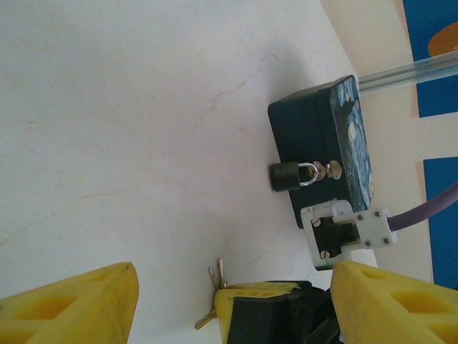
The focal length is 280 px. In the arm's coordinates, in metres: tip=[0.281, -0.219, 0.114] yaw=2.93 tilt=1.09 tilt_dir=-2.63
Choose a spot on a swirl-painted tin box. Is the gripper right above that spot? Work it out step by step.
Swirl-painted tin box: at (317, 125)
Going straight down, the gripper lands at: (82, 257)
Offset right in the picture ≈ 0.209 m
Offset up in the picture ≈ 0.118 m
Picture right, in the arm's axes = (cos(yaw), sin(yaw)) = (cos(2.93), sin(2.93)) = (-0.978, 0.210)
Picture up, in the arm's axes = (-sin(yaw), cos(yaw)) = (-0.210, -0.978)
Move = offset right × picture right + offset up × picture up = 0.209 × (-0.978, 0.210) + 0.118 × (-0.210, -0.978) = (-0.229, -0.072) m
Goal = tip + move = (0.281, -0.219) + (-0.229, -0.072) = (0.052, -0.291) m
Distance to move = √((-0.229)² + (-0.072)²) = 0.240 m
Lined up (within 0.02 m)? 0.240 ≥ 0.02, so no
